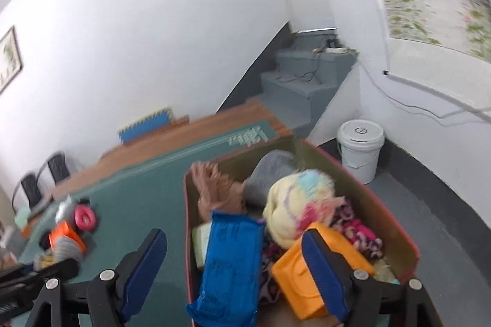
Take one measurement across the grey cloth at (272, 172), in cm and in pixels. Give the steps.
True size ≈ 8.3 cm
Endpoints: (245, 201), (291, 153)
Apparent size = √((291 - 245)² + (201 - 153)²) = 66 px
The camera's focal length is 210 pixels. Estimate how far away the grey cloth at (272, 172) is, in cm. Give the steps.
Depth = focal length · true size / apparent size = 210 · 8.3 / 66 = 26.4 cm
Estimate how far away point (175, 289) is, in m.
0.209
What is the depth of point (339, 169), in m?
0.215
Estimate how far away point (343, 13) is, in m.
0.928
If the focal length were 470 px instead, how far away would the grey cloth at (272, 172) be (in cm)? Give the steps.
Depth = focal length · true size / apparent size = 470 · 8.3 / 66 = 59.1 cm
